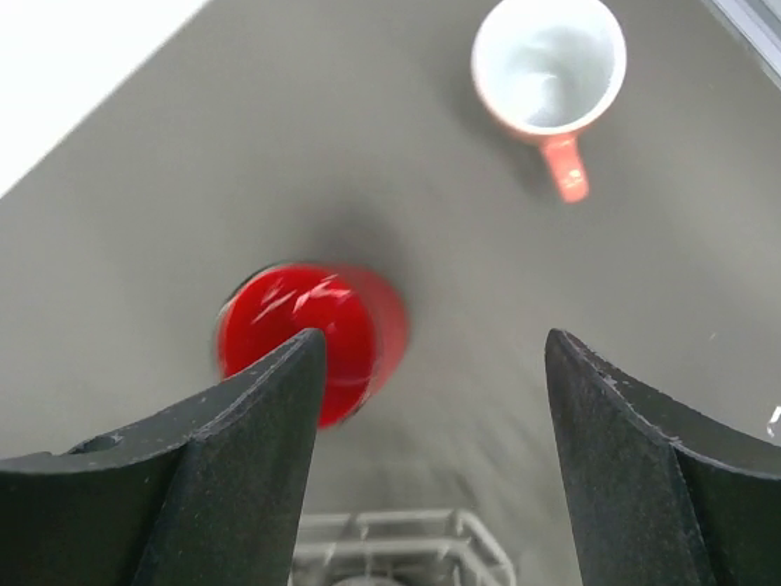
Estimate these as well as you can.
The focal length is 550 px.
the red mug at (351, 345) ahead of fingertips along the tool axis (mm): 71
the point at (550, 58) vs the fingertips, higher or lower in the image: higher
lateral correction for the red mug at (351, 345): left
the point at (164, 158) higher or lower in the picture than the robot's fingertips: higher
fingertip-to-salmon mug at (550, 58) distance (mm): 171
